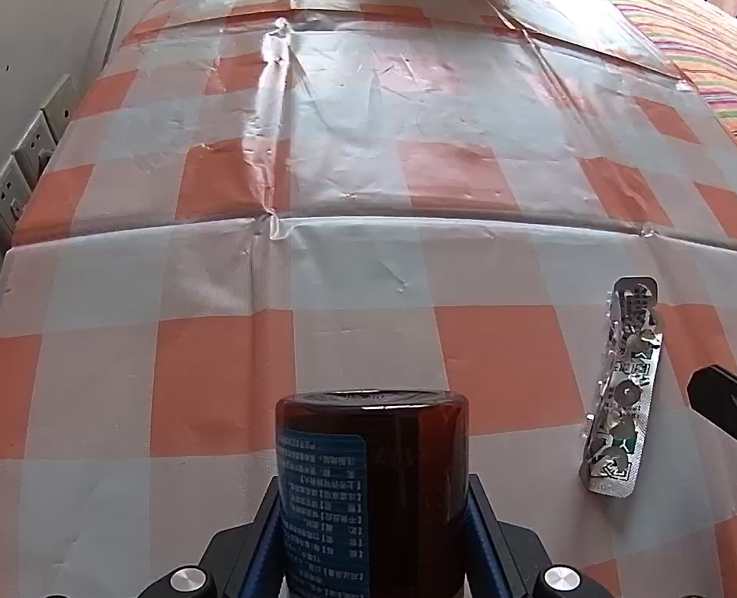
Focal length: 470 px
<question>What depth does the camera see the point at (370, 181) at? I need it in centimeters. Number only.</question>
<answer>23.0</answer>
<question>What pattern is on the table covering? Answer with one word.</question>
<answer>Checked</answer>
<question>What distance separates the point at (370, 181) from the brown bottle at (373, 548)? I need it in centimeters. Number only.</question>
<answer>18.4</answer>
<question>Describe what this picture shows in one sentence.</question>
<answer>A gripper holds an upside-down brown bottle with a blue label above a covered table, with a silver blister pack lying to the right.</answer>
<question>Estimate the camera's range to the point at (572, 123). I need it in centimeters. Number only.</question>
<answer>28.9</answer>
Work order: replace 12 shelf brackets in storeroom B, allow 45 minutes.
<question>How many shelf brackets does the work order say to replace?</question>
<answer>12 shelf brackets</answer>
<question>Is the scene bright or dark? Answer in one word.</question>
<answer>Bright</answer>
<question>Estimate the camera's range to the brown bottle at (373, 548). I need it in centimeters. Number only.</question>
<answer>7.9</answer>
